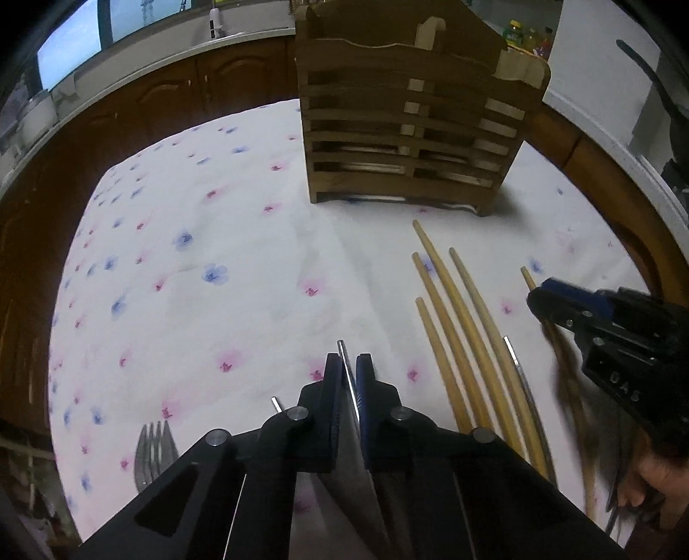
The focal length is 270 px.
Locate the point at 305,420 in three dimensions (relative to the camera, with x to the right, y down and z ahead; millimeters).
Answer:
(-13, 39, 74)

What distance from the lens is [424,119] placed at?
0.407 ft

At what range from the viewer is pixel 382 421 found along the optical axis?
3.05 inches

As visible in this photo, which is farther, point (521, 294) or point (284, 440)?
point (521, 294)

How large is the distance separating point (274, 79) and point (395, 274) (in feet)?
3.311

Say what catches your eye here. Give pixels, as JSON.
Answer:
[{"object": "metal utensil", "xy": [351, 396]}, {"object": "slatted wooden utensil holder", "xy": [410, 129]}, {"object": "fork", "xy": [155, 448]}, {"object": "counter", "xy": [166, 64]}]

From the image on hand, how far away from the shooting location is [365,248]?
179mm

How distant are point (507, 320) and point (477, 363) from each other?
36mm

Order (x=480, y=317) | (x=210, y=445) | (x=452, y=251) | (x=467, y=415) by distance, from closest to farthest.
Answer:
(x=210, y=445) → (x=467, y=415) → (x=480, y=317) → (x=452, y=251)

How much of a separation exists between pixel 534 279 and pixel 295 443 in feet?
0.595

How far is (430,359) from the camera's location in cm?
13.8

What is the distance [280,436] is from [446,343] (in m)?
0.108

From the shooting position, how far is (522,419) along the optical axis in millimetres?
113

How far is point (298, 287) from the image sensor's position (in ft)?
0.536

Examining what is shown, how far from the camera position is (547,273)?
0.157m

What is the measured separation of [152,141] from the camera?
720 millimetres

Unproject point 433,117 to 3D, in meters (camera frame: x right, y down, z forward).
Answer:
(0.049, -0.101, 0.122)

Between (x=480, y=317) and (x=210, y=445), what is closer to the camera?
(x=210, y=445)
